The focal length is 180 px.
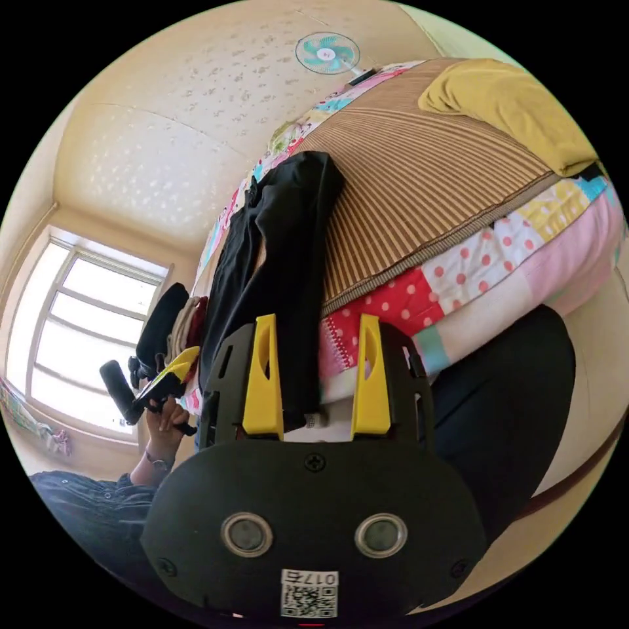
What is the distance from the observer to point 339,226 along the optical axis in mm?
207

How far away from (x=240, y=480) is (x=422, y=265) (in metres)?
0.169

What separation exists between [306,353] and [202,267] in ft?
4.056

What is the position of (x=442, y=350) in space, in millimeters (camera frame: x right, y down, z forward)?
(97, 22, 118)

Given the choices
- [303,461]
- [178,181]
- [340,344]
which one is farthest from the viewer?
[178,181]

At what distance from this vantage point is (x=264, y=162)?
0.866m

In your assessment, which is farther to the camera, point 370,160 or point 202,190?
point 202,190

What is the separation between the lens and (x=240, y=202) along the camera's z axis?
0.869 metres

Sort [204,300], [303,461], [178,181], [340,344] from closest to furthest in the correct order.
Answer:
[303,461] → [340,344] → [204,300] → [178,181]

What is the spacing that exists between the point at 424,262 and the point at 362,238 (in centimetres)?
7.4

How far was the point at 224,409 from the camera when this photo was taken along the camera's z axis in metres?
0.065

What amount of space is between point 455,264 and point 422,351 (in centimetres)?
7.3

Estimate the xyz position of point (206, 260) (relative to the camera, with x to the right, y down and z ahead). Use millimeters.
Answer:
(-713, -405, 1054)

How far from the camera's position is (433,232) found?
0.409 ft

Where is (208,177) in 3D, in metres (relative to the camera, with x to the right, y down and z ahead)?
(-0.836, -1.141, 1.033)

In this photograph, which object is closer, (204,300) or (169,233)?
(204,300)

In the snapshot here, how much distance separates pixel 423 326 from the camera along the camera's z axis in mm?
126

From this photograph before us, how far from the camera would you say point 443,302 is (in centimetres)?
11.7

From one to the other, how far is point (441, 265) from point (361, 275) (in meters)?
0.073

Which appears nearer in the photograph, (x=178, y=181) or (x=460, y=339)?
(x=460, y=339)

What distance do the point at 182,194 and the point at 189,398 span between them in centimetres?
160.5

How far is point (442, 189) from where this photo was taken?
12.3 centimetres

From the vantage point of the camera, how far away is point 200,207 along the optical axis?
124.2 centimetres
